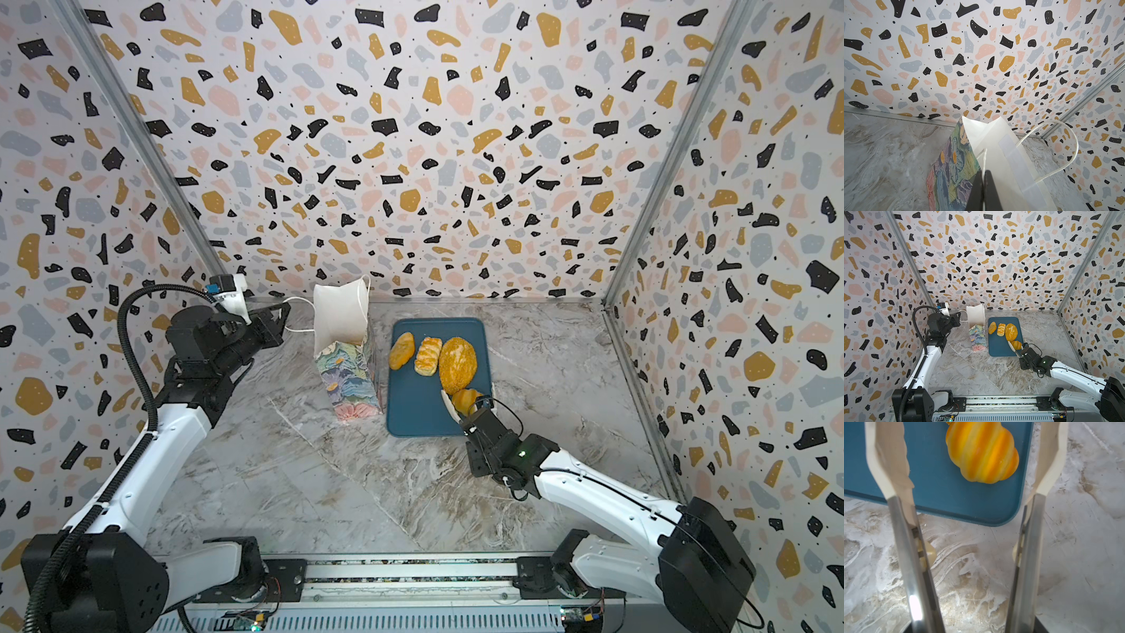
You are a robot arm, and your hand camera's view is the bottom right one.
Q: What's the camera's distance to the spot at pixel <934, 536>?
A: Roughly 16.7 centimetres.
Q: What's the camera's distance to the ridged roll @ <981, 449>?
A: Roughly 13.1 centimetres.
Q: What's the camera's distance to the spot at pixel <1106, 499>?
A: Roughly 19.4 centimetres.
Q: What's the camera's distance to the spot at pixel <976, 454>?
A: Roughly 13.3 centimetres.
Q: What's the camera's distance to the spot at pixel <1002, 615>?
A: Roughly 16.5 centimetres.
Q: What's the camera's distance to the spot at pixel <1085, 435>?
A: Roughly 20.2 centimetres.
